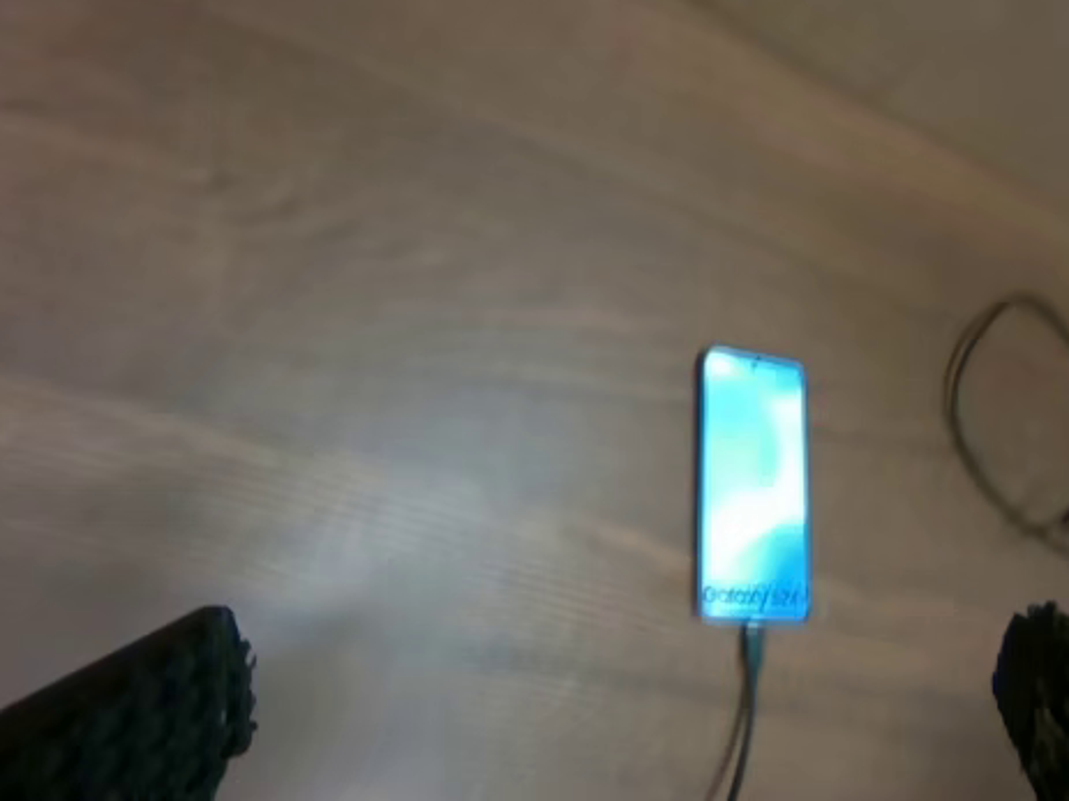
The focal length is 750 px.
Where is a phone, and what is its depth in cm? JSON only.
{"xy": [751, 384], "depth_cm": 46.0}
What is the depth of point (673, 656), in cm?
40.5
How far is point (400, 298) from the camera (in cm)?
38.9
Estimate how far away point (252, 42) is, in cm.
38.9
